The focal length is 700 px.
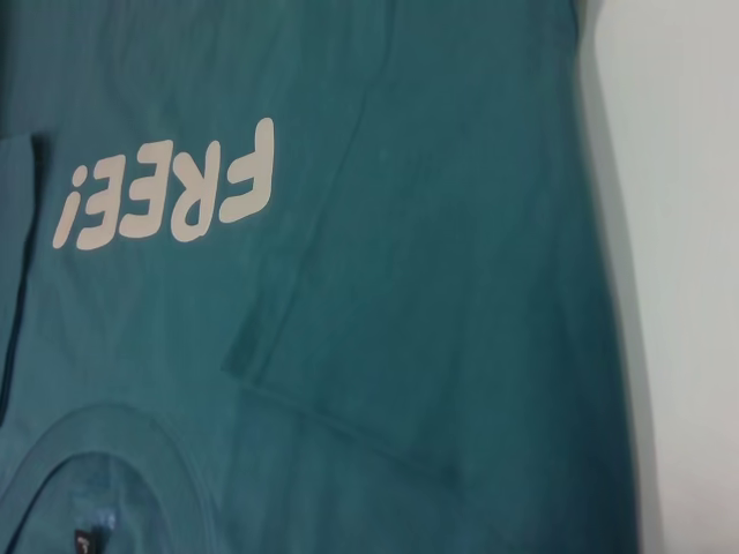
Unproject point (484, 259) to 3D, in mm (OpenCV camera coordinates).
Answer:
(37, -7, 241)

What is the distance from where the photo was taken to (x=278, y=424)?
27.8 cm

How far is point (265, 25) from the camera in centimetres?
34.7

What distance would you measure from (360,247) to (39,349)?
0.227 m

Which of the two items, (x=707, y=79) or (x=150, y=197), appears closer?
(x=707, y=79)

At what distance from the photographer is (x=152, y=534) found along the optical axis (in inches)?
12.11

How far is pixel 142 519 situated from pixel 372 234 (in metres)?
0.166

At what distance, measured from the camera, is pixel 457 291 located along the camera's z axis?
24.4cm

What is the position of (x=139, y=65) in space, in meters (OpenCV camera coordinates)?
(-0.138, -0.125, 0.411)

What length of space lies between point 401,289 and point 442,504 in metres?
0.077

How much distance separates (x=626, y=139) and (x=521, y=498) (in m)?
0.117

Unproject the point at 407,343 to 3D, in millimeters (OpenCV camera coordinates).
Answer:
(11, 23, 252)

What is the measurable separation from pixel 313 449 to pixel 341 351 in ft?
0.125

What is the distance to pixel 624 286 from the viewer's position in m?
0.212

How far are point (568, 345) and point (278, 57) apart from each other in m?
0.204

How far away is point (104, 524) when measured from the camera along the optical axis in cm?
32.9

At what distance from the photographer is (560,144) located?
235 mm

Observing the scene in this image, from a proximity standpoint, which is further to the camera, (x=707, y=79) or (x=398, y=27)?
(x=398, y=27)

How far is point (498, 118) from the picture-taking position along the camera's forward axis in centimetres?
25.1

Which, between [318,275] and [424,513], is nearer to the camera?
[424,513]

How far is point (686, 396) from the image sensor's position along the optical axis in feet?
0.641

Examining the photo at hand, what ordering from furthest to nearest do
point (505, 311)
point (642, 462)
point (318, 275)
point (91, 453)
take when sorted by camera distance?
point (91, 453) > point (318, 275) > point (505, 311) > point (642, 462)

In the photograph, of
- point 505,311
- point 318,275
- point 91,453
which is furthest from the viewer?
point 91,453
